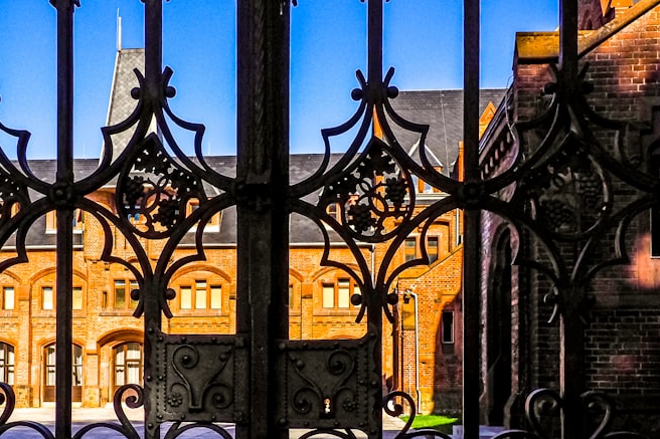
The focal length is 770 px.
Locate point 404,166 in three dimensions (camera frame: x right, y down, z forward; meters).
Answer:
(0.25, -0.18, 2.61)

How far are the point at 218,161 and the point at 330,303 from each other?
725 cm

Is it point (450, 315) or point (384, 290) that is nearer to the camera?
point (384, 290)

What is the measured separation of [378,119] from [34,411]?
28.7 metres

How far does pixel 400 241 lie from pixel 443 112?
27.5m

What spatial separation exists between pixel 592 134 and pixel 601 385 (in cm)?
677

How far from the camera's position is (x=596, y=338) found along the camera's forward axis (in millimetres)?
8838

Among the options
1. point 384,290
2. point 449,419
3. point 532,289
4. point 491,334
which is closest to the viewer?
point 384,290

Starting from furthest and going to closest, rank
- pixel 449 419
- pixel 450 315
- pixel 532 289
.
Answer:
pixel 450 315 → pixel 449 419 → pixel 532 289

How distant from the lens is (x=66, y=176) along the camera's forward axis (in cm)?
271

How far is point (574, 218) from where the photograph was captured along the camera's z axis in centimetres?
275

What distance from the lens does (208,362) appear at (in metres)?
2.66

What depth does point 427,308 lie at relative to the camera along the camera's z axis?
24.2m

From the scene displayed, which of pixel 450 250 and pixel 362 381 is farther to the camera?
pixel 450 250

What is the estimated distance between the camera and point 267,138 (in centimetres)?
267

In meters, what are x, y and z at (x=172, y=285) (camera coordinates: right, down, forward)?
(-5.89, 2.48, 28.32)

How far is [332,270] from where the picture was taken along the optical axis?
27.5 meters

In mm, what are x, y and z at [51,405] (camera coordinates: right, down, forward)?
(-11295, 7553, 30294)

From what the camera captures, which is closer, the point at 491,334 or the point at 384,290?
the point at 384,290

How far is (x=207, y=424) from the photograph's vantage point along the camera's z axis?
8.54ft

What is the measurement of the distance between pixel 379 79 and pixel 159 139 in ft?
2.57

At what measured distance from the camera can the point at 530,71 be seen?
30.0 feet

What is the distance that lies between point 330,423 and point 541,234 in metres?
0.96
